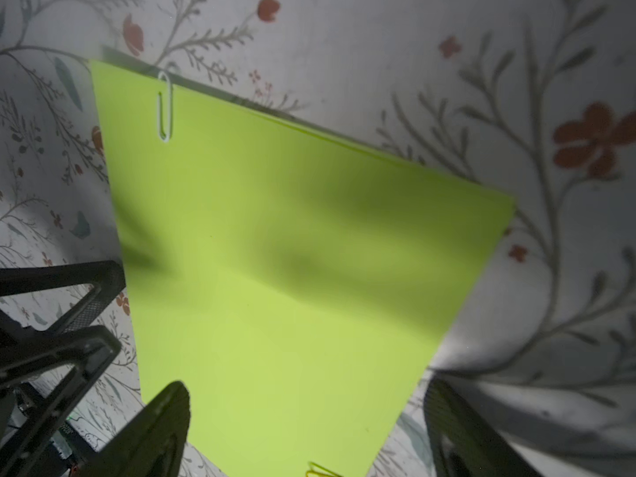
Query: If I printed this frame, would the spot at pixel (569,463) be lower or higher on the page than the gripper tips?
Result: lower
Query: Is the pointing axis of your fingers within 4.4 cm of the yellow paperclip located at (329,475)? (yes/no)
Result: no
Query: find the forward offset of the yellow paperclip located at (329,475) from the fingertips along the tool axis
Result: about 1.3 cm
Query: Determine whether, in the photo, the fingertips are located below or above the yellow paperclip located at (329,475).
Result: above
